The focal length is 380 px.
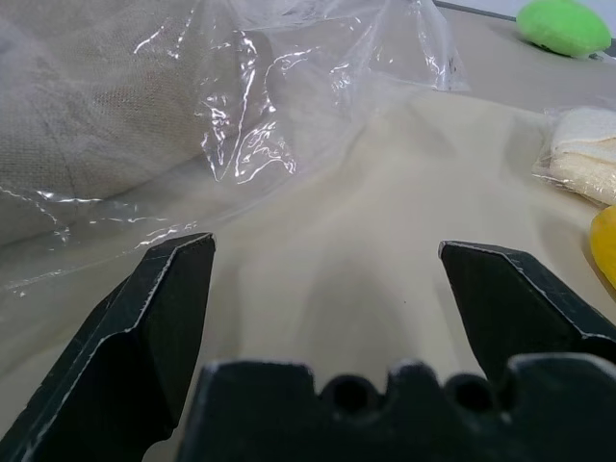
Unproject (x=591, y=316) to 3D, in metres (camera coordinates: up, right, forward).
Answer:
(-0.015, 0.048, 0.061)

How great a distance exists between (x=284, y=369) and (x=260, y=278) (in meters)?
0.070

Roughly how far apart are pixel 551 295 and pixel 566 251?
0.383 ft

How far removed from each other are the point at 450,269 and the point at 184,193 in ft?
0.300

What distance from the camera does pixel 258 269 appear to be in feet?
0.422

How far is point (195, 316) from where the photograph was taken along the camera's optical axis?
84mm

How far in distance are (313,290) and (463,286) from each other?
50mm

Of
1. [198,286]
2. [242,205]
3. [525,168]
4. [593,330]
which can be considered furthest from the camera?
[525,168]

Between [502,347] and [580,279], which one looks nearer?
[502,347]

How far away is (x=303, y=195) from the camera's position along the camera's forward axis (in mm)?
156

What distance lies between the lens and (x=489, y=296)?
8.1 cm

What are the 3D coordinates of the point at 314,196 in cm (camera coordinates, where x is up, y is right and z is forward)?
(1.3, 0.5, 15.7)

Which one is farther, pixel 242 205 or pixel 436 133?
pixel 436 133

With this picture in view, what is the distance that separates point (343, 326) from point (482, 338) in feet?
0.145

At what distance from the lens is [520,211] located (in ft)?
0.584

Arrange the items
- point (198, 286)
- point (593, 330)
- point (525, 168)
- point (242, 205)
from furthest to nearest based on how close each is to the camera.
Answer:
point (525, 168), point (242, 205), point (198, 286), point (593, 330)

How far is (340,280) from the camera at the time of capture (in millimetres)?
131

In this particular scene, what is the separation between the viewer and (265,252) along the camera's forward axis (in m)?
0.134

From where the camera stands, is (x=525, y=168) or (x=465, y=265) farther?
(x=525, y=168)

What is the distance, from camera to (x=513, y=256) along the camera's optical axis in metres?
0.075

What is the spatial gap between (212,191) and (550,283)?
4.31 inches

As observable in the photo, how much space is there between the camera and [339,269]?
13.5 cm

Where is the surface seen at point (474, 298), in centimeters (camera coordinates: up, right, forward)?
(-1.7, 4.1, 8.8)
